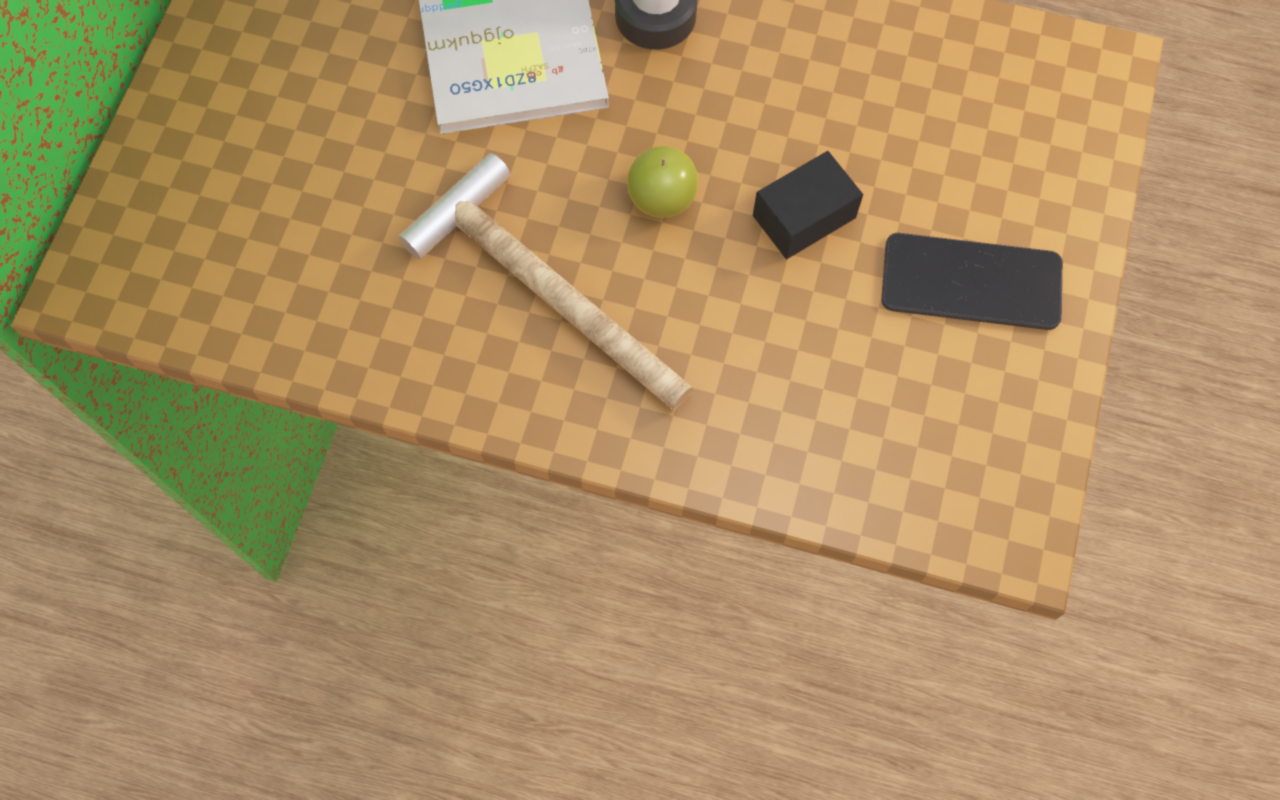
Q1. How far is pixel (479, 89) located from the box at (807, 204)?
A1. 12.4 inches

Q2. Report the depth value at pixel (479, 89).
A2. 46.8 inches

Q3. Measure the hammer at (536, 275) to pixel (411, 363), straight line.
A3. 5.1 inches

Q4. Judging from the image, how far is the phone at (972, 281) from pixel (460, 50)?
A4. 19.8 inches

